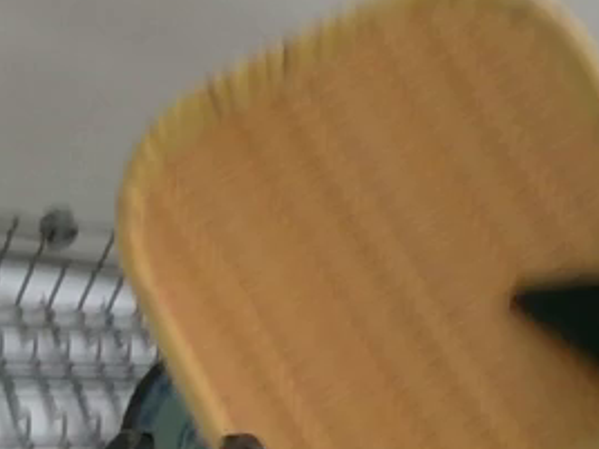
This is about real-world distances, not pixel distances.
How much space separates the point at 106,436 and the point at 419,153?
403 millimetres

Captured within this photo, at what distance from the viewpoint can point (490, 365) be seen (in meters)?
0.34

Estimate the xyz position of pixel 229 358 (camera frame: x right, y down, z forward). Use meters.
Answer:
(-0.027, 0.051, 0.331)

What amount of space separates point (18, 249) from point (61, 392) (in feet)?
0.46

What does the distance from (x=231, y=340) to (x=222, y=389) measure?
1.9cm

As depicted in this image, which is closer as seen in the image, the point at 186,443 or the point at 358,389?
the point at 358,389

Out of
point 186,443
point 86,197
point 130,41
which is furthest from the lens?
point 86,197

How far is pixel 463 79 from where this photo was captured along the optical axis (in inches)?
13.96

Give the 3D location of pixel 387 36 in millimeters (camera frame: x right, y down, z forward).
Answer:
(33, -71, 355)

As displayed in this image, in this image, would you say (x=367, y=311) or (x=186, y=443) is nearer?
(x=367, y=311)

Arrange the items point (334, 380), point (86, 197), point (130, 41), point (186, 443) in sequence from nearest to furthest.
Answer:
point (334, 380), point (186, 443), point (130, 41), point (86, 197)

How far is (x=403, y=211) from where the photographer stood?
13.73 inches

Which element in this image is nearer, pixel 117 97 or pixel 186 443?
pixel 186 443

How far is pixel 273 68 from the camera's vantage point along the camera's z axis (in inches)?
13.77

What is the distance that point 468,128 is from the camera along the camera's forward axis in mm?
353

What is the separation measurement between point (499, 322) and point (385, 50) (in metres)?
0.11

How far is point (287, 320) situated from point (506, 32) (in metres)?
0.14

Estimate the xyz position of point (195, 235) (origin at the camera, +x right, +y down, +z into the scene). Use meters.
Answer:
(-0.040, 0.005, 0.337)

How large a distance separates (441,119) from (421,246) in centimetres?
5.0

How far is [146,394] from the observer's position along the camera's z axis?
2.055 feet

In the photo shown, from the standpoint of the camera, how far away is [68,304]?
75.3cm

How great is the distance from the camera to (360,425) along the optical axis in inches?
13.10

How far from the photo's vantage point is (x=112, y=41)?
2.308 feet
